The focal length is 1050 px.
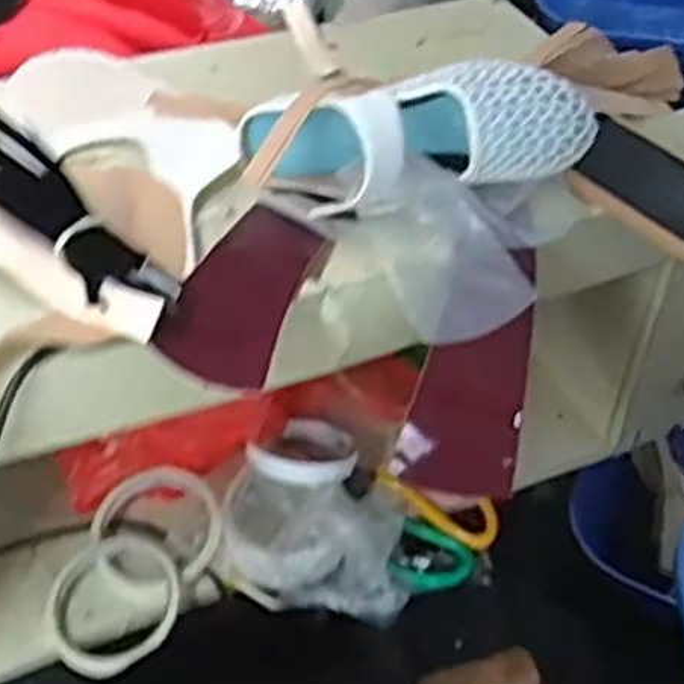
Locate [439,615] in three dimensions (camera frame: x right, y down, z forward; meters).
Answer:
(0.068, 0.189, 0.760)

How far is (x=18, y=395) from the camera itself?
56.6cm

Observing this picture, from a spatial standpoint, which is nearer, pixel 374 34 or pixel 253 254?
pixel 253 254

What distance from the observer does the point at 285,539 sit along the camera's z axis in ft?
2.470

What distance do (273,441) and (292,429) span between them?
44 millimetres

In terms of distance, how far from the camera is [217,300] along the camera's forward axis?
0.675 meters

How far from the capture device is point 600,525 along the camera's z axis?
1512 millimetres

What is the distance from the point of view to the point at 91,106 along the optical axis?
72.4 centimetres

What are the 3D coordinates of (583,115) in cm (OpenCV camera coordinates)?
(13.9, -13.1, 59.7)

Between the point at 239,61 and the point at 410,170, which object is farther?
the point at 239,61

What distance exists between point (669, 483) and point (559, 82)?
115.1 centimetres

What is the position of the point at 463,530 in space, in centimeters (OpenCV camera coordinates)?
(9.0, 13.7, 79.9)

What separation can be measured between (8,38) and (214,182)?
0.840 ft

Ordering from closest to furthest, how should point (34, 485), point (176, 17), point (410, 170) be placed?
1. point (410, 170)
2. point (34, 485)
3. point (176, 17)

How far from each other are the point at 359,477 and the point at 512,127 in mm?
328

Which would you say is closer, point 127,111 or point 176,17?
point 127,111

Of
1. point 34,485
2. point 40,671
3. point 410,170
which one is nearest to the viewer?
point 410,170

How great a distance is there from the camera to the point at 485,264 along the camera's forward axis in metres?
0.618

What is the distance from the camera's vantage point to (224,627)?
726 mm

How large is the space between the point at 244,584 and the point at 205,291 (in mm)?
222

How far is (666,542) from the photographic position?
1533 mm

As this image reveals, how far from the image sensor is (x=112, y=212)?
0.694 m

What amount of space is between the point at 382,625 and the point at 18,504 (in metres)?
0.287
